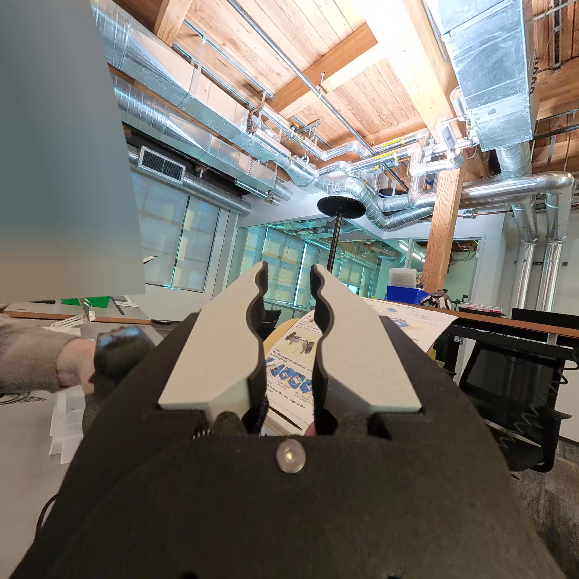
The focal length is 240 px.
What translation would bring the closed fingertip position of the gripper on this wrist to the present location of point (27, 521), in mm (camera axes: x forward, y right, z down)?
(181, -360, 333)

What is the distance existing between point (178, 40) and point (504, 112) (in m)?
3.033

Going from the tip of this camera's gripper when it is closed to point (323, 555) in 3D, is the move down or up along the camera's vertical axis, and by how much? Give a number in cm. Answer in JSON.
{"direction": "down", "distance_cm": 5.7}

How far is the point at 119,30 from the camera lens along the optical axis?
6.324ft

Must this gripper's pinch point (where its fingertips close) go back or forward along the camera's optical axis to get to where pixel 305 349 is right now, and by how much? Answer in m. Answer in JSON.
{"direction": "forward", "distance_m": 0.356}

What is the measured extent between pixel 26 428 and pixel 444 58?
116.67 inches

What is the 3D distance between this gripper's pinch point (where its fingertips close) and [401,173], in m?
4.344

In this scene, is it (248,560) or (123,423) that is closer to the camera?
(248,560)

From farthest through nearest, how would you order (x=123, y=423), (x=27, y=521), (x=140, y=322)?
(x=140, y=322) > (x=27, y=521) > (x=123, y=423)

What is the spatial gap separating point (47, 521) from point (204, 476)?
0.092 feet

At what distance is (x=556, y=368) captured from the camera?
1.410m

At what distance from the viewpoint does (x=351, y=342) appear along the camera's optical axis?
0.082 meters

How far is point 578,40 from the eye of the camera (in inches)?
74.24

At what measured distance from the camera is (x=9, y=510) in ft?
1.125

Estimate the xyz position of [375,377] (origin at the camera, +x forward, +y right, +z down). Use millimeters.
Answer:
(70, 25, 25)

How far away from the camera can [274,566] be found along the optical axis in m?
0.037

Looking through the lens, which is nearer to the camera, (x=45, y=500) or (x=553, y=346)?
(x=45, y=500)

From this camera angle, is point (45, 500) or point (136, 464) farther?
point (45, 500)

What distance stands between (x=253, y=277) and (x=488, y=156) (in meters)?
3.992

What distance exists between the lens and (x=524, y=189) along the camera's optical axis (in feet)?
7.337

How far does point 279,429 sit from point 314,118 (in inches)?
149.45

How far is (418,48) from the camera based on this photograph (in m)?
1.633

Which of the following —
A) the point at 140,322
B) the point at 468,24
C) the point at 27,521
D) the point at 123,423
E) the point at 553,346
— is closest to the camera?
the point at 123,423

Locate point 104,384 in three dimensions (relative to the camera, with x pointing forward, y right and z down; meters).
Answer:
(0.243, -0.186, 0.095)

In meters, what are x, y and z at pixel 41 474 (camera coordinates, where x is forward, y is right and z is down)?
(0.407, -0.416, 0.309)

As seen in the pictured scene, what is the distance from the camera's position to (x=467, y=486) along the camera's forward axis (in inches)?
1.92

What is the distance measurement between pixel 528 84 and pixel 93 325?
3.044m
